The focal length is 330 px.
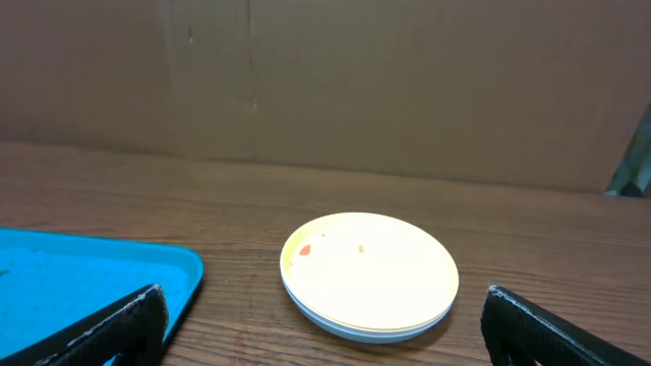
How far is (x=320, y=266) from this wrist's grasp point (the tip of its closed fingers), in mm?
278

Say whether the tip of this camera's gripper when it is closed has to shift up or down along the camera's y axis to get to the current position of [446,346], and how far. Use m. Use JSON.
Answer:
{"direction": "down", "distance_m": 0.110}

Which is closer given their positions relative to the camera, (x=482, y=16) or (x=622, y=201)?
(x=482, y=16)

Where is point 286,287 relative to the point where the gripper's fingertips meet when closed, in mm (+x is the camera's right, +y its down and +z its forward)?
(-34, 66, 219)

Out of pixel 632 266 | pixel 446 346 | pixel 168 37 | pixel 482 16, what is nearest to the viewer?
pixel 446 346

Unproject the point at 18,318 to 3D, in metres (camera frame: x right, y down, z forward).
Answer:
(-0.270, 0.122, 0.291)

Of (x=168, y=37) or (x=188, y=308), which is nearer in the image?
(x=188, y=308)

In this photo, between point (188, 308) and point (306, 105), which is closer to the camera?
point (188, 308)

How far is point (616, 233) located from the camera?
469 mm

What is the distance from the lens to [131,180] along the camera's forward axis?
552 millimetres

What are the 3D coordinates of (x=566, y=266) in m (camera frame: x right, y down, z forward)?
(0.296, 0.103, 0.397)

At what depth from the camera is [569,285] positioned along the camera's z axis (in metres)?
0.367

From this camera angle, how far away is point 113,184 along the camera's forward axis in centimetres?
53.3

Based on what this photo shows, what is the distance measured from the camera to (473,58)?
0.516 metres

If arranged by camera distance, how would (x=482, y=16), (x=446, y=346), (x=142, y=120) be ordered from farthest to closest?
(x=142, y=120)
(x=482, y=16)
(x=446, y=346)

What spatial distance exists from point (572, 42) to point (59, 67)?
86.9 cm

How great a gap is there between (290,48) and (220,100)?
158 mm

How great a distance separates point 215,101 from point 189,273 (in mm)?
350

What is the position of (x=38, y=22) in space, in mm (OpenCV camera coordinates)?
(-497, -278, 572)

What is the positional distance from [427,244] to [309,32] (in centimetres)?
37.2

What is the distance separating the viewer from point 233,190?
53.6cm

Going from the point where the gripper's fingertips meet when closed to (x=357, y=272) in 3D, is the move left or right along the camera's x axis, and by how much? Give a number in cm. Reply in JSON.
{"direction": "right", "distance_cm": 3.8}

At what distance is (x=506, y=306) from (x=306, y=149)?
1.811 ft

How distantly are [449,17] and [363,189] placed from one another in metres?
0.295

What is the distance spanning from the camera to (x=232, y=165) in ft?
2.049

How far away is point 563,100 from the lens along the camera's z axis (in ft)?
1.736

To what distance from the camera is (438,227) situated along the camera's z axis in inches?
18.28
